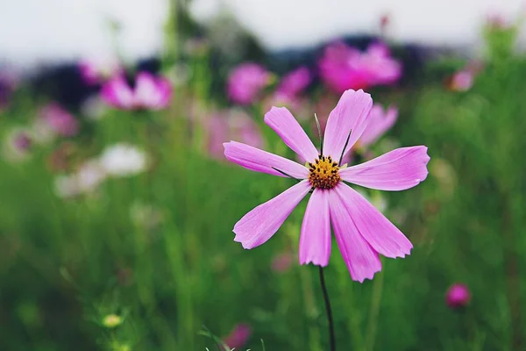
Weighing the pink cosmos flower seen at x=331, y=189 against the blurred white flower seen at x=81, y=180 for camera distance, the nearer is the pink cosmos flower.
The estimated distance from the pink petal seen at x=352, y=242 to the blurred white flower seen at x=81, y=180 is 20.9 in.
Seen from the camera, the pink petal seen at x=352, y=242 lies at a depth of 10.1 in.
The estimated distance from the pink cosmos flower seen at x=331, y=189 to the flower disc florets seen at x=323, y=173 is 0.3 in.
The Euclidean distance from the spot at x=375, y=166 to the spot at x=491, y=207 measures 11.8 in.
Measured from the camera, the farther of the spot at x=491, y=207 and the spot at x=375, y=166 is the spot at x=491, y=207.
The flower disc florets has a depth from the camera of 10.9 in.
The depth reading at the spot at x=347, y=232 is 10.2 in.
